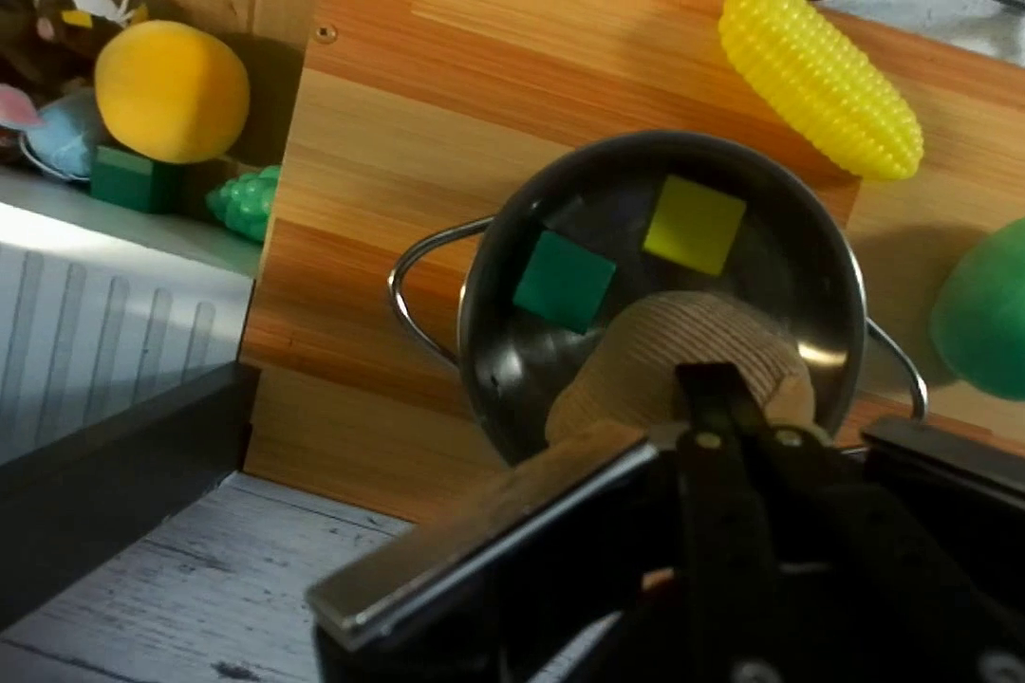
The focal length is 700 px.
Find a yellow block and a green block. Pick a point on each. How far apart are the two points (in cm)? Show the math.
Yellow block: pixel (694, 226), depth ~ 23.3 cm
Green block: pixel (565, 282), depth ~ 22.9 cm
Gap across the image ~ 4.7 cm
Depth gap = 23.3 - 22.9 = 0.4 cm
Distance = sqrt(gap across the image**2 + depth gap**2) = sqrt(4.7**2 + 0.4**2) = 4.7 cm
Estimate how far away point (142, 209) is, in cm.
37.3
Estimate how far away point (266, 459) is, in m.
0.311
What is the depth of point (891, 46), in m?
0.275
